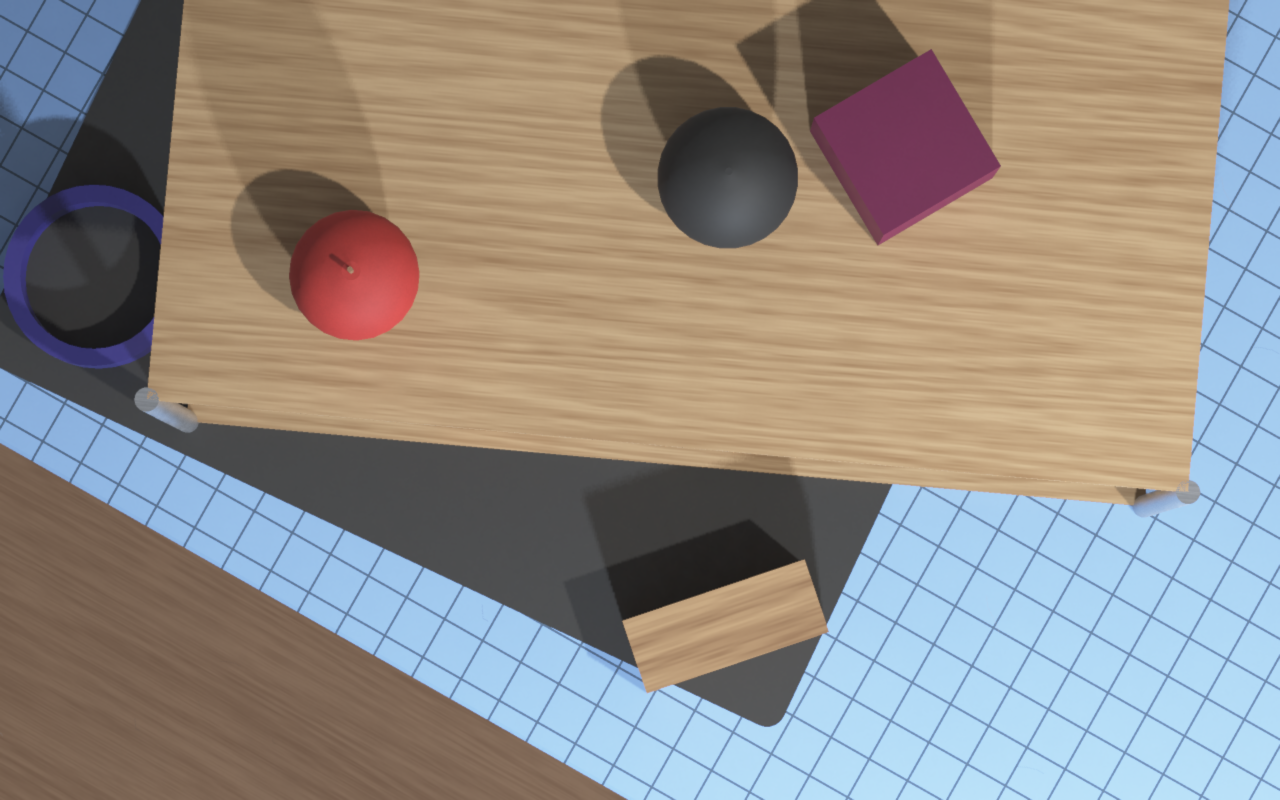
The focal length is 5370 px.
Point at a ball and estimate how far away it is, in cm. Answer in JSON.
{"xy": [727, 177], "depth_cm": 249.7}
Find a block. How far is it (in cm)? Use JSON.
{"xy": [904, 147], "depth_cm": 250.1}
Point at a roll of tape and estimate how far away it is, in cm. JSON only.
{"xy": [21, 258], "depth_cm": 276.8}
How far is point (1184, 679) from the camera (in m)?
2.782
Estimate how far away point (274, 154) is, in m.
2.565
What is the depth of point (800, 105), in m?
2.566
